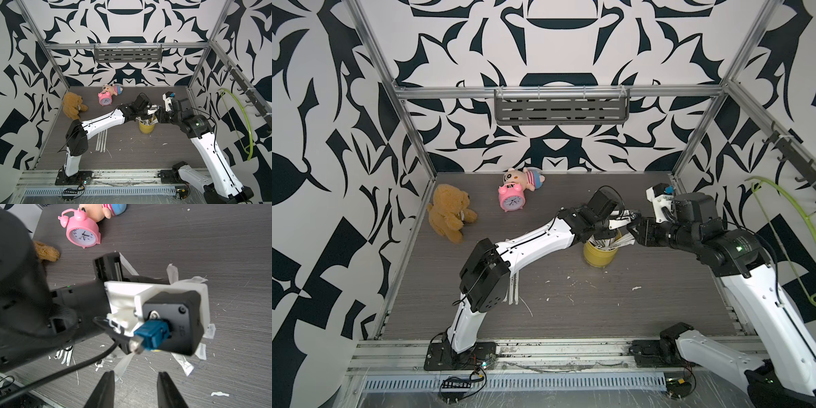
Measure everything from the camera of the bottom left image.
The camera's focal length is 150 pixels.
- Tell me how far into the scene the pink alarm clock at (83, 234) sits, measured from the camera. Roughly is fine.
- 51 cm
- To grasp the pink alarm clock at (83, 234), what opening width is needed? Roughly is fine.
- 10 cm
